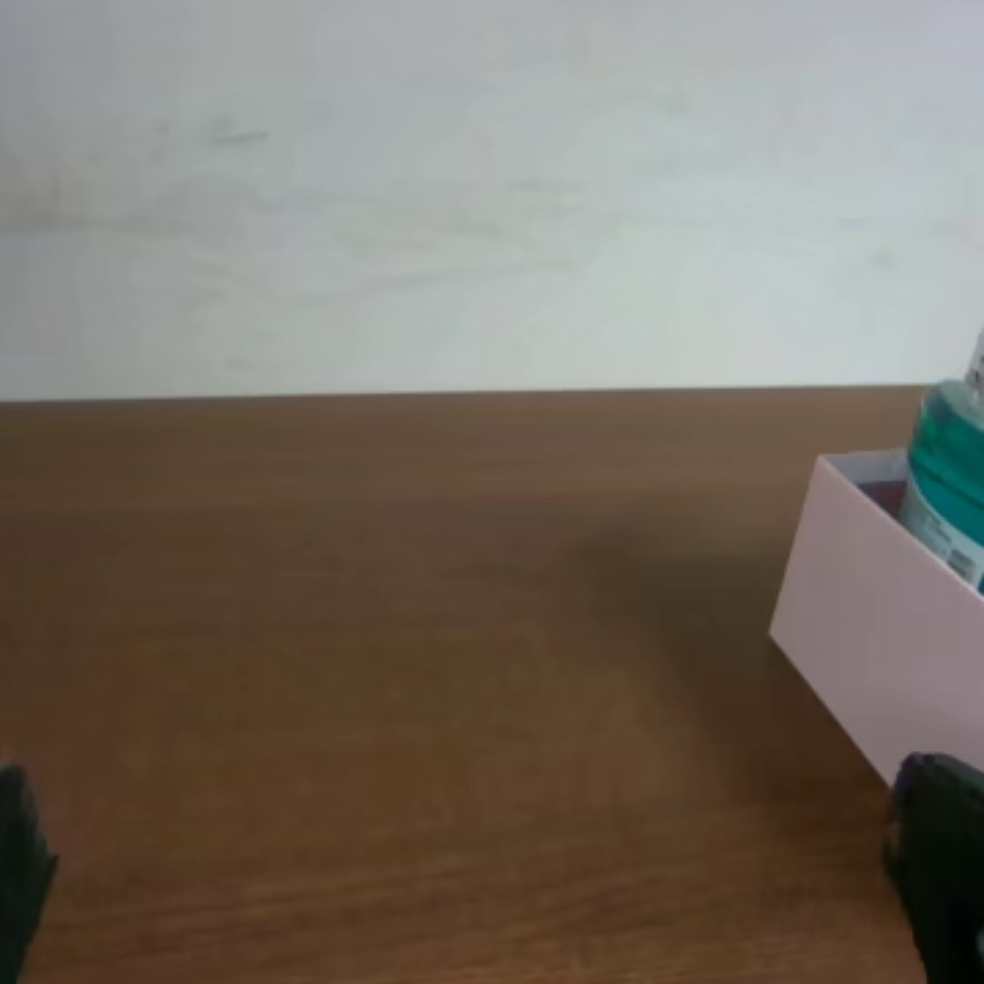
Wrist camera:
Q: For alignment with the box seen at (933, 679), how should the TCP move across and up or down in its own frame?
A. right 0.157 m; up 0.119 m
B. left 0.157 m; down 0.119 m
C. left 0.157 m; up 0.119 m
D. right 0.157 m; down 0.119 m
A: D
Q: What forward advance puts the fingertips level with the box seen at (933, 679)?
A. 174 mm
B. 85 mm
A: A
